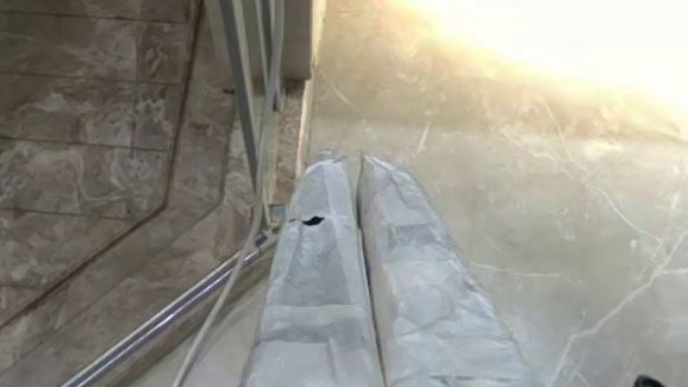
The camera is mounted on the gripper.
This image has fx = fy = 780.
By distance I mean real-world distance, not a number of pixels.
The straight-line distance between point [671, 60] and point [285, 70] is 0.401 meters.
The segment joining point [81, 291] and point [477, 150] has a length of 0.396 meters.
Between point [671, 60] and point [7, 332], the more distant from the lens is point [671, 60].
Behind point [81, 291], at a greater camera distance, sits point [477, 150], by 0.112 meters.
Point [542, 35] lies at a distance from point [7, 332] of about 0.596 meters.
The camera depth at point [285, 70] is 0.713 meters.
